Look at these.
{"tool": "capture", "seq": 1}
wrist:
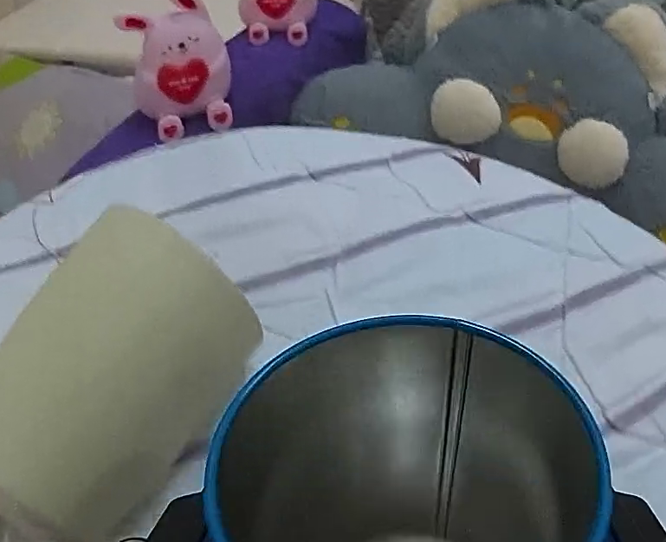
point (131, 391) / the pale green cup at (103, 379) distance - 9 mm.
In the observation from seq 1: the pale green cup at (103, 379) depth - 146 mm.
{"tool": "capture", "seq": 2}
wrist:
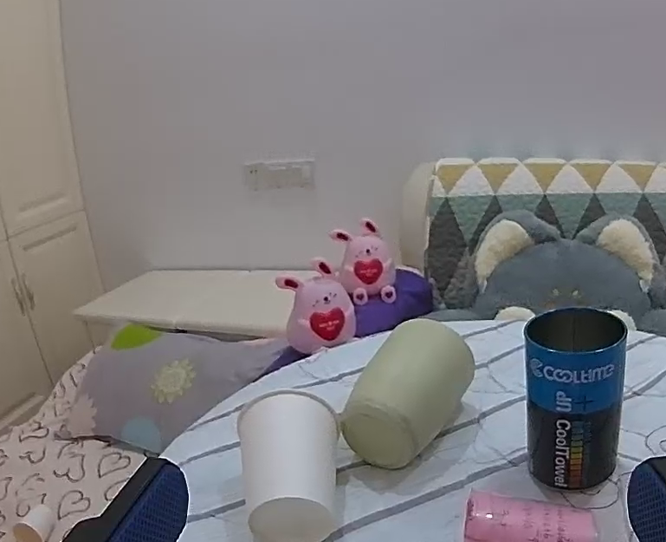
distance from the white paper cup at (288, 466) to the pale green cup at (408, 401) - 98 mm.
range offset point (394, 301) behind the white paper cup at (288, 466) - 738 mm.
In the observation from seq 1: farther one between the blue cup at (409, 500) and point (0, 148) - Point (0, 148).
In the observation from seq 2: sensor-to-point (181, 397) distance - 1126 mm.
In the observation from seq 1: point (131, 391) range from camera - 150 mm.
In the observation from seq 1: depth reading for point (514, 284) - 242 mm.
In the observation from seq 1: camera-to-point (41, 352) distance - 145 mm.
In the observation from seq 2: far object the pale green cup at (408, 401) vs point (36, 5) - Point (36, 5).
